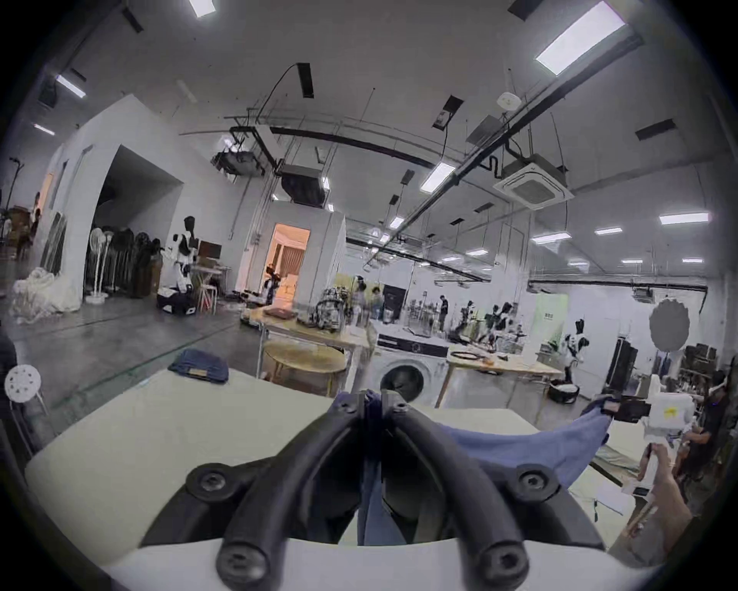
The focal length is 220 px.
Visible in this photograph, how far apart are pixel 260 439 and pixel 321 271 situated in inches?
234.97

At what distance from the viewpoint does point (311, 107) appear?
158.19 inches

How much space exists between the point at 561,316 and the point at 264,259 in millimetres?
8045

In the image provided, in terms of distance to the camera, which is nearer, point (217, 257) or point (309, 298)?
point (217, 257)

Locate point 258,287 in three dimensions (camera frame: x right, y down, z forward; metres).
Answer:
(-3.292, -0.252, 6.006)

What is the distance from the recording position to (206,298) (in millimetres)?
3467

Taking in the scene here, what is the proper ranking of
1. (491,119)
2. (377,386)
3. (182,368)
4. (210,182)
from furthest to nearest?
(210,182), (491,119), (377,386), (182,368)

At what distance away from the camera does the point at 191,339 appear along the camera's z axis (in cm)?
213.3

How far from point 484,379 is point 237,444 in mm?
4331

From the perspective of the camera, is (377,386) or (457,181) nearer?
(377,386)

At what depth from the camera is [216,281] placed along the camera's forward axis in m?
4.667

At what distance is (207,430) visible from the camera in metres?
0.490

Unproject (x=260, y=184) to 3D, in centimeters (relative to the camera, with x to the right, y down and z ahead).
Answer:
(-308.5, -315.0, 520.8)

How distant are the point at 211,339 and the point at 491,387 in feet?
14.686

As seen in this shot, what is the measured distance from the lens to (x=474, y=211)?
7.956m

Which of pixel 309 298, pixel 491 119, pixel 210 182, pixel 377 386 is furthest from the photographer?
pixel 309 298

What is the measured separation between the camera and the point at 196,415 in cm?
52.2

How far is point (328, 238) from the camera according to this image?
20.754 ft

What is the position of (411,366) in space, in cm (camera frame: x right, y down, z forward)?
(32.2, 54.1, 160.1)

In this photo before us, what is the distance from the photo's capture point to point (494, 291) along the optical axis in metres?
6.442

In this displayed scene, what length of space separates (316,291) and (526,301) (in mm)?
6829

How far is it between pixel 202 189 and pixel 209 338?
3770 mm

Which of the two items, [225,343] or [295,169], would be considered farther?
[295,169]
